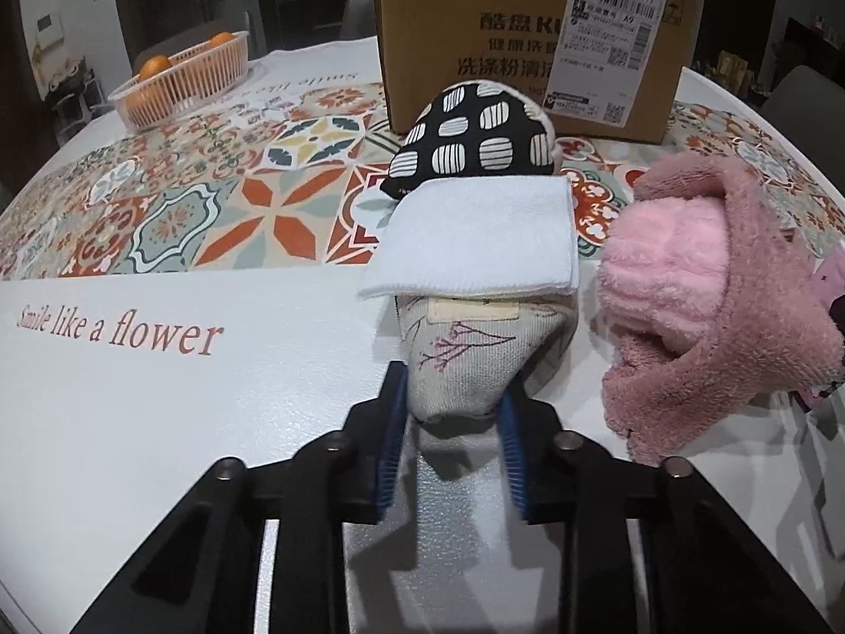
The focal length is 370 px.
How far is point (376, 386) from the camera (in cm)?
13.6
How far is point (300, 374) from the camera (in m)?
0.138
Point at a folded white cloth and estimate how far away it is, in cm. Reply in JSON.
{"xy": [473, 242], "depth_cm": 12.4}
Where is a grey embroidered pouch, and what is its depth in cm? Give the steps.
Pixel: (473, 357)
Opposite edges: (486, 301), (487, 415)
Size in the image = sqrt((487 - 486)^2 + (415 - 301)^2) = 114 px
Physical size ≈ 3.4 cm
Distance from the camera = focal length * physical size / size in the image = 370 * 3.4 / 114 = 11.0 cm
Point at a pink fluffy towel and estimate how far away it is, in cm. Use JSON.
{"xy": [696, 303], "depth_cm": 9.7}
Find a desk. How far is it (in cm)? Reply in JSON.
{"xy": [154, 410], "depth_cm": 12.0}
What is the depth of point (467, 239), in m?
0.125
